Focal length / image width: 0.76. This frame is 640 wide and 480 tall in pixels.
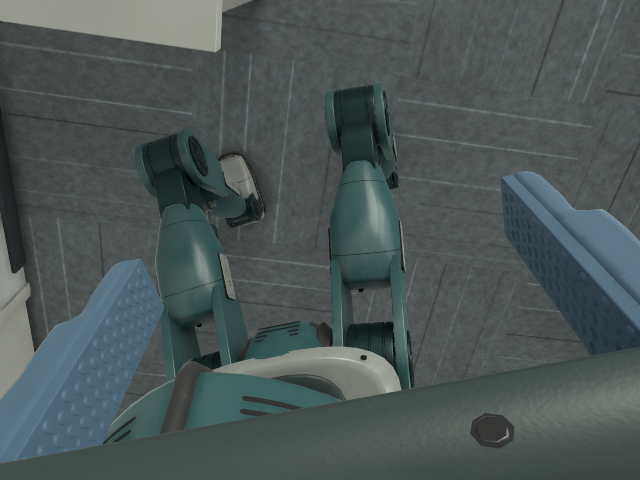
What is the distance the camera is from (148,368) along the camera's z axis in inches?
65.07

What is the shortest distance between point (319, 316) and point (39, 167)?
0.90 m

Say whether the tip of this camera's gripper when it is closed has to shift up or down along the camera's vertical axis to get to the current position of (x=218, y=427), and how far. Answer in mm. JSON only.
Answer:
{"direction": "down", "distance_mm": 23}

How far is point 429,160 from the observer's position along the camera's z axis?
1.31 metres

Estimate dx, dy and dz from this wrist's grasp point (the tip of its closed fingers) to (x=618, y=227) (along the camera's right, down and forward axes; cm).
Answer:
(6.4, -0.5, -4.7)

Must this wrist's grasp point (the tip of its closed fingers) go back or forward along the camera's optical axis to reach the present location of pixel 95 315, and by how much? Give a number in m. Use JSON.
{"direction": "back", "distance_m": 0.024}

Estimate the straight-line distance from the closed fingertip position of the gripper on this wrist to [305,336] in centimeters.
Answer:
55.3

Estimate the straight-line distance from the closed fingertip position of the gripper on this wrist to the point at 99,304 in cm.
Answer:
6.5

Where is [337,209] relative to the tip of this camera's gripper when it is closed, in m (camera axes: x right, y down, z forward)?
(0.026, -0.049, 0.597)

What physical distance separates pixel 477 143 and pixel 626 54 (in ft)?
1.29

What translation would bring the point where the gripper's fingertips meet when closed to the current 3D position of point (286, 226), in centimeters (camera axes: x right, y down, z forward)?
(-9.6, -4.0, 124.8)

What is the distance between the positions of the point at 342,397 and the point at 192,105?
2.899ft

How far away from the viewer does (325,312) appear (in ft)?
5.07

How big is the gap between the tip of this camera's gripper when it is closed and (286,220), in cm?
124.4

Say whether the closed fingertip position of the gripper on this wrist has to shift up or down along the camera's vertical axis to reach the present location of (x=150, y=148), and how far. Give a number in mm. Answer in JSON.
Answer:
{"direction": "up", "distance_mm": 158}

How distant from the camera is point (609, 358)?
6.1 cm

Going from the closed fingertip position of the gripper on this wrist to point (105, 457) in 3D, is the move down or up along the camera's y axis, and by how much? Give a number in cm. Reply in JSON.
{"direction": "down", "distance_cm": 2.8}

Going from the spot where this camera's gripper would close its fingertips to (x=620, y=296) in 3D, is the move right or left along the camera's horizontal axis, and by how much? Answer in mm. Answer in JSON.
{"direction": "right", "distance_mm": 54}

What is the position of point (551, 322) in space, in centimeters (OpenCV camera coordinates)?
(73.9, 26.4, 156.9)

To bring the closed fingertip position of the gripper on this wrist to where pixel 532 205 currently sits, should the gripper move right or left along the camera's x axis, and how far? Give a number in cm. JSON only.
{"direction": "right", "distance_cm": 5.3}
